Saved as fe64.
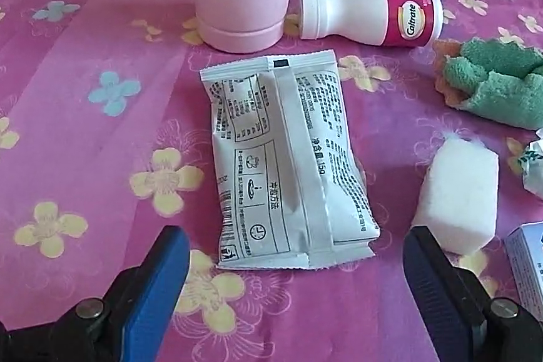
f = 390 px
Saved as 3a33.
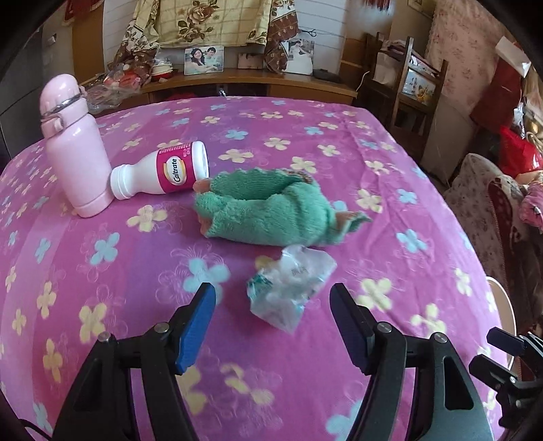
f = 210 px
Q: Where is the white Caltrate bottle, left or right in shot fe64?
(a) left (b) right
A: (b) right
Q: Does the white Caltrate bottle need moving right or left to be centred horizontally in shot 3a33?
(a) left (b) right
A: (b) right
